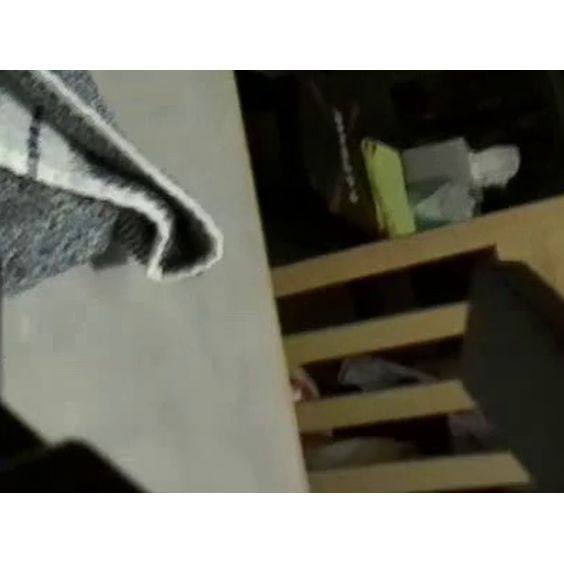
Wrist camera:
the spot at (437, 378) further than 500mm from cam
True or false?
True
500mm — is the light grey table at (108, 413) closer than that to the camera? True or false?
True
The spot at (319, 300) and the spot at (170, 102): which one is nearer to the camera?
I'd say the spot at (170, 102).
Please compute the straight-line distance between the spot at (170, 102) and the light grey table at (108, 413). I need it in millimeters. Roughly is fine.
About 182mm apart.
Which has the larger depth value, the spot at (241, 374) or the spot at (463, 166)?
My answer is the spot at (463, 166).
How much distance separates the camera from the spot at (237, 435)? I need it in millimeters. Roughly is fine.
Roughly 520mm from the viewpoint.
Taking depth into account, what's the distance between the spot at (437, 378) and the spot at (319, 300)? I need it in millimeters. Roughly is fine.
About 126mm apart.
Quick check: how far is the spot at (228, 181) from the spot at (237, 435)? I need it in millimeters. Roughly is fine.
Close to 137mm.
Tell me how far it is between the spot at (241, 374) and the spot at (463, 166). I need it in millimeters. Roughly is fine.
Best guess: 2092mm.
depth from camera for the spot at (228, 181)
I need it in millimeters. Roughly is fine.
570mm or so.
